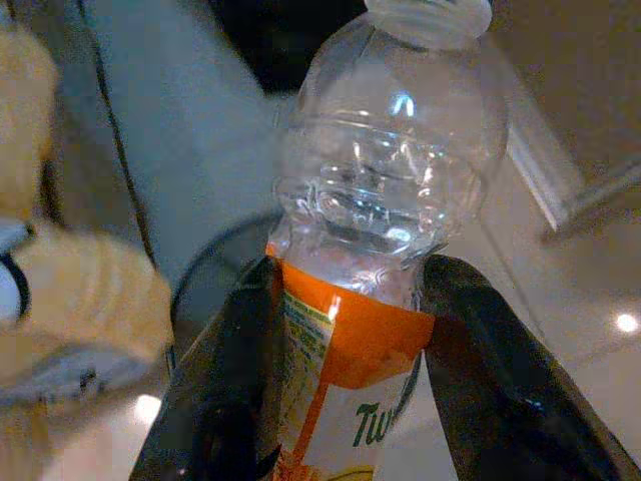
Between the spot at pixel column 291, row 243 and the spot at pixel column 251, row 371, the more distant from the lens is the spot at pixel column 291, row 243.
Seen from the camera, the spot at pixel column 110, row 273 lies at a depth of 13 inches.
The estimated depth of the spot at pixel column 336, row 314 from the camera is 3 inches.
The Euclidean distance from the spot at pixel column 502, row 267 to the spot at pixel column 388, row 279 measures 27 inches.
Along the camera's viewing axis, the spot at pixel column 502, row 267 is 27 inches out.
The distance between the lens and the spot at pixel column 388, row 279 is 3 inches.
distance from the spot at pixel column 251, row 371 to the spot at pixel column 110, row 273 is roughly 12 inches
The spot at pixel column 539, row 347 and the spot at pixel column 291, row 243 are 2 inches apart.
